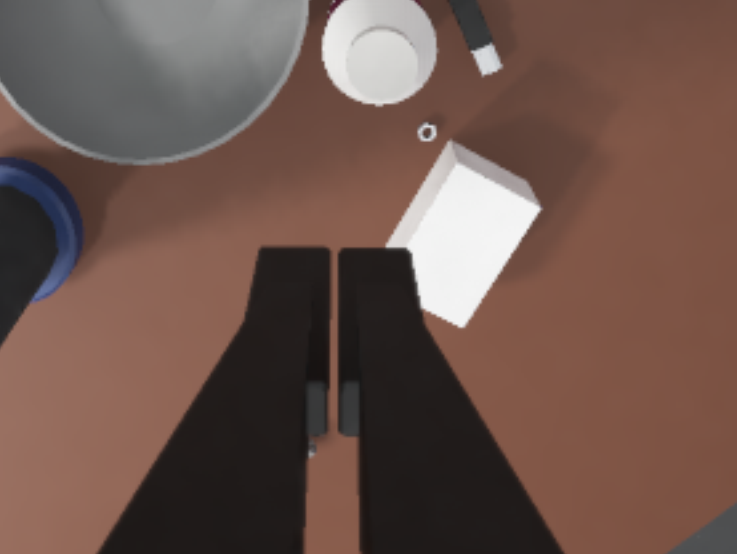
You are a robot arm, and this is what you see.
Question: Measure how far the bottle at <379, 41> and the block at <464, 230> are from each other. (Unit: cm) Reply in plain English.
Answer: The actual distance between the bottle at <379, 41> and the block at <464, 230> is close to 15.0 cm.

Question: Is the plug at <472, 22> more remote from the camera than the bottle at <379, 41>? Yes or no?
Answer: yes

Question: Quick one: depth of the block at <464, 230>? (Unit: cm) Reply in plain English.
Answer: From the lens, the block at <464, 230> is about 48.7 cm away.

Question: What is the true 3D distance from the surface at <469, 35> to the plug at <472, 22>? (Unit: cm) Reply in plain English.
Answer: The distance from the surface at <469, 35> to the plug at <472, 22> is 0.7 cm.

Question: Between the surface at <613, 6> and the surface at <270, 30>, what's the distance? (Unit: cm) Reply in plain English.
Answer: The real-world distance between the surface at <613, 6> and the surface at <270, 30> is approximately 19.2 cm.

